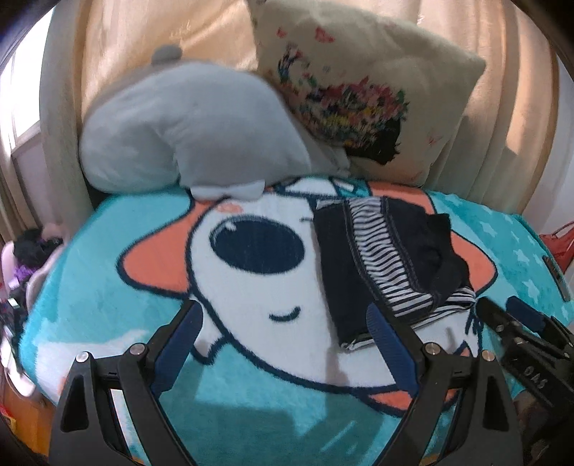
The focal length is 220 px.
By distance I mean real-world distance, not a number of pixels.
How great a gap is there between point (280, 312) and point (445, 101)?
35.7 centimetres

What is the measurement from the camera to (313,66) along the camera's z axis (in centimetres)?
21.7

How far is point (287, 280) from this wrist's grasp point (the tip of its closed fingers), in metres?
0.067

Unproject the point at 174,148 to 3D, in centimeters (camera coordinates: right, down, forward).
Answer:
(-14.3, -11.9, 24.4)

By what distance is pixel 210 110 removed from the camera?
0.724 feet

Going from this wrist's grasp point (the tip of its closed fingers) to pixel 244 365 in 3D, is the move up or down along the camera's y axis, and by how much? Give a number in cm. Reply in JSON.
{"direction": "down", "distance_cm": 5.4}

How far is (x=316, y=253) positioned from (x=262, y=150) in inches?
5.88

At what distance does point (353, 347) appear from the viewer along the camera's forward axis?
14.6cm

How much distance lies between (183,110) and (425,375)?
310 millimetres

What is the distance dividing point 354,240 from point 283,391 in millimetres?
147

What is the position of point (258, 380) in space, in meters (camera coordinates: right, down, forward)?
(-0.018, 0.097, 0.129)

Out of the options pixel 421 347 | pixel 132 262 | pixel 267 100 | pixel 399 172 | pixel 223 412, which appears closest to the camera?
pixel 421 347

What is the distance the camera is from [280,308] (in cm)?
17.4

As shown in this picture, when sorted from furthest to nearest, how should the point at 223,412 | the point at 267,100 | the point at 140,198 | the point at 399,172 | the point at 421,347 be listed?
the point at 399,172 > the point at 140,198 > the point at 267,100 > the point at 223,412 > the point at 421,347

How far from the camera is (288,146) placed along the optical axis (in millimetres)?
283

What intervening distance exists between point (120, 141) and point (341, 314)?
0.336 m

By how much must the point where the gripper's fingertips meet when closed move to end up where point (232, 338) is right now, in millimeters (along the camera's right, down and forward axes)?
(-39, 39, 21)

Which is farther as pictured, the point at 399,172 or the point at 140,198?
the point at 399,172

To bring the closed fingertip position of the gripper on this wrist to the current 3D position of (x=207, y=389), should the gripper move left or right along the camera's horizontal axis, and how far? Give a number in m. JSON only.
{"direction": "left", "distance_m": 0.053}

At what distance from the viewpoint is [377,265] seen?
17.5cm

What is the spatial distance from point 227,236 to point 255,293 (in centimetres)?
8.2

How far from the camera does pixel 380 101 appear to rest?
0.232 metres

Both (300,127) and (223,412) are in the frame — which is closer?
(223,412)

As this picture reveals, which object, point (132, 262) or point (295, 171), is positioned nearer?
point (132, 262)

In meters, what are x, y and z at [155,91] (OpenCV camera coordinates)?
(-0.166, -0.192, 0.199)

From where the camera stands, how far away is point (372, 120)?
0.851ft

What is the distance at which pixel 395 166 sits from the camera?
0.331m
